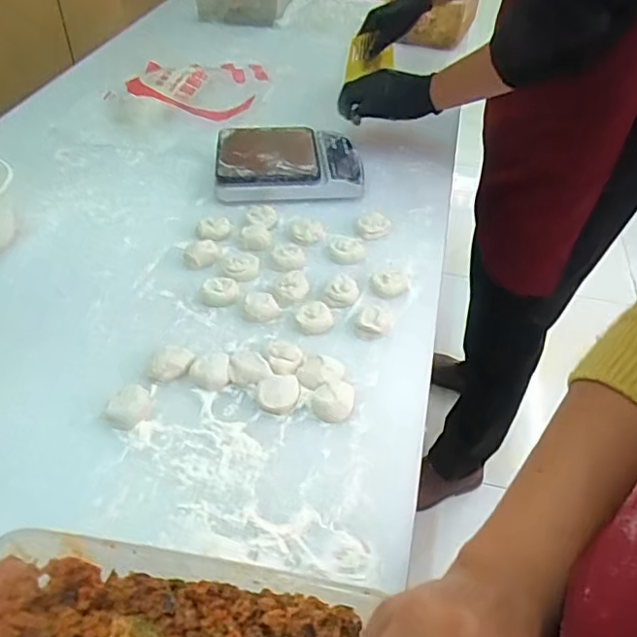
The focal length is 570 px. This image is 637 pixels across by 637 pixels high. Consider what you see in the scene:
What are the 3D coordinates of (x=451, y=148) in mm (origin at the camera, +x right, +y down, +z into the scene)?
(220, -282, 942)

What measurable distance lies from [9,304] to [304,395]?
38.5cm

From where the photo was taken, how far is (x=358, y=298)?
0.674m

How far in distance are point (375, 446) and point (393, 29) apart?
2.838ft

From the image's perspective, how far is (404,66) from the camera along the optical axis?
1166mm

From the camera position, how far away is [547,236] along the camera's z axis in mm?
1039

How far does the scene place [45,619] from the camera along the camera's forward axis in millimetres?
327

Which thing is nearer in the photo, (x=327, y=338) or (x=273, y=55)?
(x=327, y=338)

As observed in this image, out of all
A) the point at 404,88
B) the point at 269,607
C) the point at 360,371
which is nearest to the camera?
the point at 269,607

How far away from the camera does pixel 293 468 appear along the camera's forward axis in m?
0.522

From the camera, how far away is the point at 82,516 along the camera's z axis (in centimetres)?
48.4

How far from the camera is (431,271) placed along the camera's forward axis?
724 millimetres

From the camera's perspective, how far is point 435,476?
1290mm

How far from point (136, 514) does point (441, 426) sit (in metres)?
1.038

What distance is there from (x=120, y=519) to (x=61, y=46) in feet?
6.262

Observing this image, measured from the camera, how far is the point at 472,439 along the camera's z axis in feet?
4.195

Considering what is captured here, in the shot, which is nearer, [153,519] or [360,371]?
[153,519]

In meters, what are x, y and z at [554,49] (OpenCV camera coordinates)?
(0.290, -0.330, 0.696)

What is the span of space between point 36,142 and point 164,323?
492 millimetres

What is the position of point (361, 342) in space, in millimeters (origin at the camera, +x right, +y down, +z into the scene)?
(48, 27, 633)

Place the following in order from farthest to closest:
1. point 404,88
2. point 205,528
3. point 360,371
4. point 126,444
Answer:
1. point 404,88
2. point 360,371
3. point 126,444
4. point 205,528

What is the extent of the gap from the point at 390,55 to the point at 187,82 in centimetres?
39.9

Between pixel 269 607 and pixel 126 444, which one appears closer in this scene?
pixel 269 607
